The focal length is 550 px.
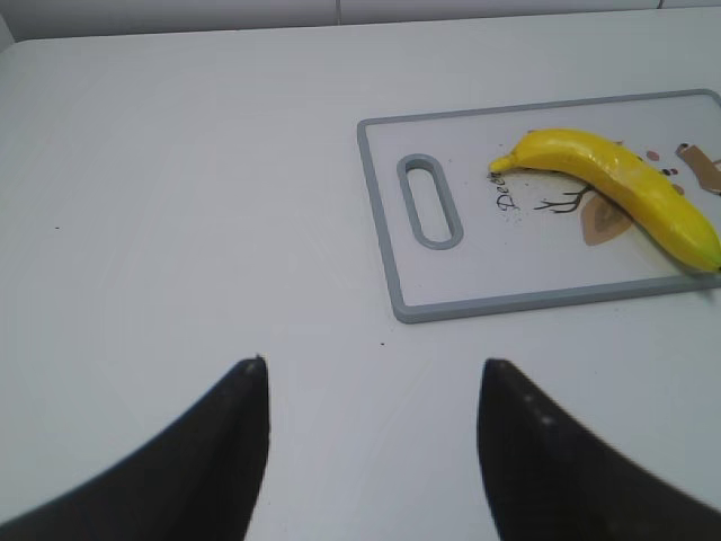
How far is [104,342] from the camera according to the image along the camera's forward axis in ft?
1.274

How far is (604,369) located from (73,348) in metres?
0.362

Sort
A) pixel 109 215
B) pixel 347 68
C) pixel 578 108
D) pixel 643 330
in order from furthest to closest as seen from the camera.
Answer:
pixel 347 68 > pixel 578 108 > pixel 109 215 > pixel 643 330

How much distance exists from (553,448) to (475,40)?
0.621 m

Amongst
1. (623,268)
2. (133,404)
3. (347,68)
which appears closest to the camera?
(133,404)

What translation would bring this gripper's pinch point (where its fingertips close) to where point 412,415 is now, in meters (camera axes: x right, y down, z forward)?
(0.029, 0.070, 0.234)

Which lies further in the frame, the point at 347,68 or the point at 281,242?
the point at 347,68

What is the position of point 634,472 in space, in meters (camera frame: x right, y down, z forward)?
(0.037, 0.030, 0.077)

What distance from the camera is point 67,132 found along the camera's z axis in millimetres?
533

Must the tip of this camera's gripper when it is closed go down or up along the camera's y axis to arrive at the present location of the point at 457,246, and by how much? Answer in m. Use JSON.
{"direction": "up", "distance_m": 0.039}

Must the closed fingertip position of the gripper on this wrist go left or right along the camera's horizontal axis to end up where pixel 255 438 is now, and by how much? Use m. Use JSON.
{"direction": "left", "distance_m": 0.023}

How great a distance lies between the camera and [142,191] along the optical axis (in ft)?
1.583

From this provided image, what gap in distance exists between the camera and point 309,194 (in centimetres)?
48.0

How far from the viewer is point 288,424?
35.1 centimetres

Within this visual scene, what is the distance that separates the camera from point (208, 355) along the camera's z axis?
0.381m

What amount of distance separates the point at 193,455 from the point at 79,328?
1.191 feet

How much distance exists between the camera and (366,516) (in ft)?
1.037

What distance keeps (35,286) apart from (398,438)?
0.959ft

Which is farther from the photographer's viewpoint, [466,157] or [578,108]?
[578,108]

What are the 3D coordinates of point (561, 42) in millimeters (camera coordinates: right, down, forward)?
(222, -238, 624)

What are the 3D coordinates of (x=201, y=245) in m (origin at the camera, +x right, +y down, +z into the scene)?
(-0.130, -0.008, 0.444)

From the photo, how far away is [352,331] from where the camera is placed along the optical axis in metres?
0.392

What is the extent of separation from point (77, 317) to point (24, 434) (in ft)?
0.282

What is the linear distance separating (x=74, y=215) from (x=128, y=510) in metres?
0.456

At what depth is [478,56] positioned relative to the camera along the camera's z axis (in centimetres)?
61.0

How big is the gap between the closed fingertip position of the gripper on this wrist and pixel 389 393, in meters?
0.250

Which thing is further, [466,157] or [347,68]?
[347,68]
